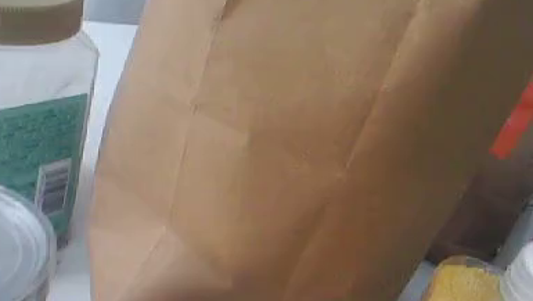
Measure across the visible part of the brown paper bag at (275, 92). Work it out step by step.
Real size ≈ 16.1 cm
Edge pixels: (133, 47), (480, 158)
Size in pixels = sqrt((480 - 133)^2 + (158 - 47)^2) = 364 px
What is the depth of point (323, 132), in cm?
29.2
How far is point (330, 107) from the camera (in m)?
0.29
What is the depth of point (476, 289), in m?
0.27
